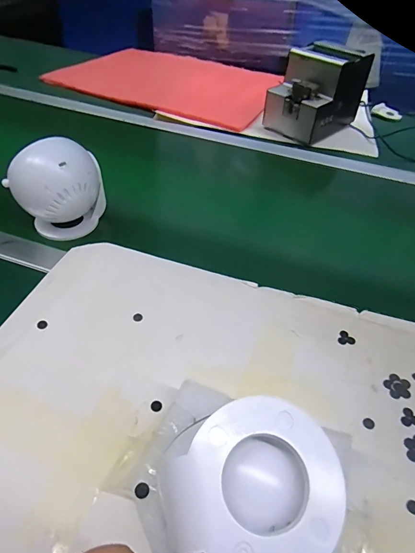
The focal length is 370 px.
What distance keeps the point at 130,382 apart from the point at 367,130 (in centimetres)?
78.2

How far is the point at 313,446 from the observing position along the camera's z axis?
0.682 ft

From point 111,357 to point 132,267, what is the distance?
0.126 m

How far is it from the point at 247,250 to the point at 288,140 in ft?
2.044

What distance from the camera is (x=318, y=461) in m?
0.205

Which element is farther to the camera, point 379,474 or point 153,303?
point 153,303

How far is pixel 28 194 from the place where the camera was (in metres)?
0.455

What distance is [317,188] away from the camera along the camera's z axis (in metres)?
1.222

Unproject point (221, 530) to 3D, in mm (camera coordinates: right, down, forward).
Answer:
(7, 126, 184)

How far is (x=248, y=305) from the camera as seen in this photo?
427 millimetres

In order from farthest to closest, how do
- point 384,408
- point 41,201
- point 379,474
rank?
point 41,201 > point 384,408 > point 379,474

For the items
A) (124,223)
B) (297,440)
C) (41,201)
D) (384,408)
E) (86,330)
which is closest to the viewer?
(297,440)

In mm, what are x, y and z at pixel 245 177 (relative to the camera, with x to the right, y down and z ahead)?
(134, -347, 1296)

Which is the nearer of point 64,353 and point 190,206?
point 64,353

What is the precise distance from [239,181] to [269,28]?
453mm

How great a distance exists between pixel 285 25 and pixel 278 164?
389mm

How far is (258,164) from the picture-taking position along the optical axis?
1265 millimetres

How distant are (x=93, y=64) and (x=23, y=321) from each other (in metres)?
0.894

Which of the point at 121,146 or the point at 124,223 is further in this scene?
the point at 124,223

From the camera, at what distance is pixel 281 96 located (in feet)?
2.501

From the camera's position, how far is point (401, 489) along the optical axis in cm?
30.8

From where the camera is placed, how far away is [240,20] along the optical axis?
1041 millimetres

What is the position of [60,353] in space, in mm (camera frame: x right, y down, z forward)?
(-152, 79, 381)
